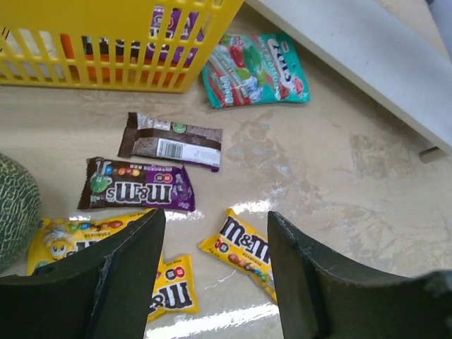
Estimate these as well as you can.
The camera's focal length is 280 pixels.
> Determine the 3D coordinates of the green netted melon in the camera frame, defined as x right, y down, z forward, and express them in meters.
(-0.167, 0.015, 0.215)
